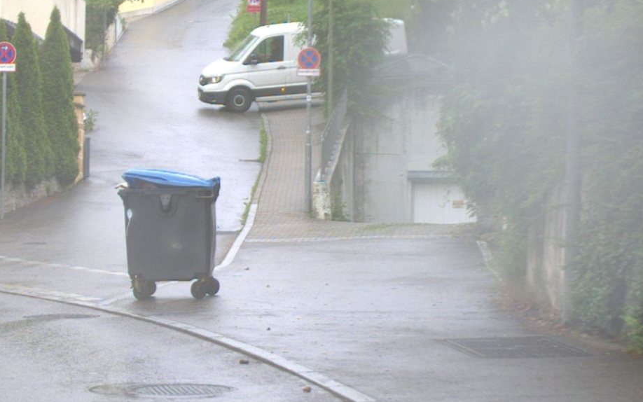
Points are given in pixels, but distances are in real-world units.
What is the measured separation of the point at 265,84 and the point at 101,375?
49.2 metres

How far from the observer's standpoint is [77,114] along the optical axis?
46.2m

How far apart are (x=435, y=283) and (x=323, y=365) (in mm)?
9928

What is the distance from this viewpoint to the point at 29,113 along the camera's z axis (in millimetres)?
43121

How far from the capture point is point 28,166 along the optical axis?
139 ft

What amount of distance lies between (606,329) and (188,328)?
4070 millimetres

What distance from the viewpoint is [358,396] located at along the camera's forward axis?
16214 mm

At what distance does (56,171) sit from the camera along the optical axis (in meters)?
44.1

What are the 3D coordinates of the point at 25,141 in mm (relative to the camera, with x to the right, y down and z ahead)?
(-5245, -1062, 42382)

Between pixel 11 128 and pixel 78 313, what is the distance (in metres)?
18.2

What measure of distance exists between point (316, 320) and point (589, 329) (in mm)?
2915

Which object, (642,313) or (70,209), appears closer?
(642,313)

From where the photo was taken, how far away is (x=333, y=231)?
39.6 metres

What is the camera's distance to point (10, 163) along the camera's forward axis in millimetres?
41925

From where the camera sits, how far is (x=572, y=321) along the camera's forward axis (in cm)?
2190

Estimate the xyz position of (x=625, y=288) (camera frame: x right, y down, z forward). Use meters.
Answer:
(2.51, 0.72, 19.94)

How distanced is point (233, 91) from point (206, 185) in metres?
41.1

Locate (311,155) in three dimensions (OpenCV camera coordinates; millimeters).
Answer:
(-237, -1008, 54340)

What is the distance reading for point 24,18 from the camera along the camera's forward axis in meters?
43.6
